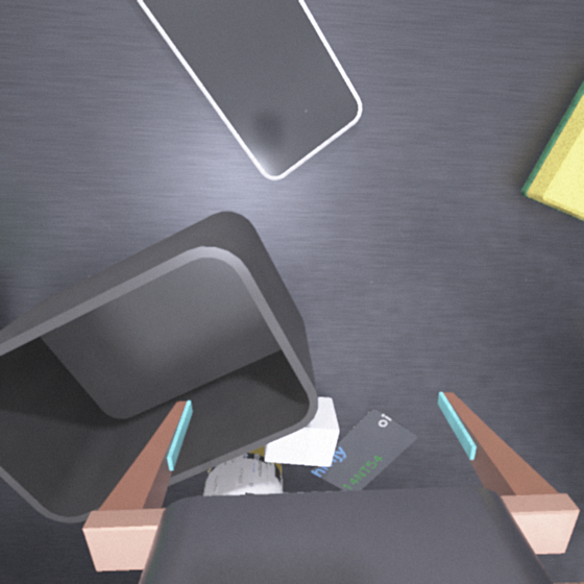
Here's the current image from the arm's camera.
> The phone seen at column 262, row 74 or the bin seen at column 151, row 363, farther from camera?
The bin is the more distant one.
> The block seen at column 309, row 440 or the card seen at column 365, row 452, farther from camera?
The card is the more distant one.
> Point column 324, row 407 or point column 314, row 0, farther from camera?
Point column 324, row 407 is the more distant one.
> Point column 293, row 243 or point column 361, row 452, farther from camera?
Point column 361, row 452 is the more distant one.
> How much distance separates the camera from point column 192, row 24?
Looks like 212 millimeters.
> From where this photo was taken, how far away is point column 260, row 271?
Estimated at 207 millimeters.
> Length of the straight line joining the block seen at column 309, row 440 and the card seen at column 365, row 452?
Just about 86 millimeters.
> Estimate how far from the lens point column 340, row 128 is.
235 millimeters.
